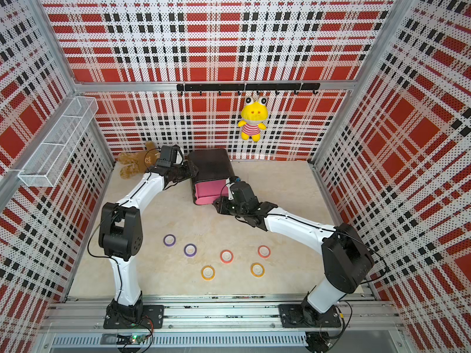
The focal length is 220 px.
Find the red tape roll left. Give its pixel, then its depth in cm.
(226, 256), 89.2 cm
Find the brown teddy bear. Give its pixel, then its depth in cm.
(134, 163), 114.5 cm
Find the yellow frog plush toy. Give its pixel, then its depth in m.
(254, 112), 0.934 m
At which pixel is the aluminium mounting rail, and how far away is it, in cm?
(261, 315), 76.2 cm
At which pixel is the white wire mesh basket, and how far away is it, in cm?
(80, 111), 91.4 cm
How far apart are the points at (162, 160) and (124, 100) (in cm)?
42.8
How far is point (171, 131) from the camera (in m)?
1.147
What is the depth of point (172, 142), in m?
1.209
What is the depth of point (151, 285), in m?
0.832
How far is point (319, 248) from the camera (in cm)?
49.1
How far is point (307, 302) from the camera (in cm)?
64.9
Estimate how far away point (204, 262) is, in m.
0.875
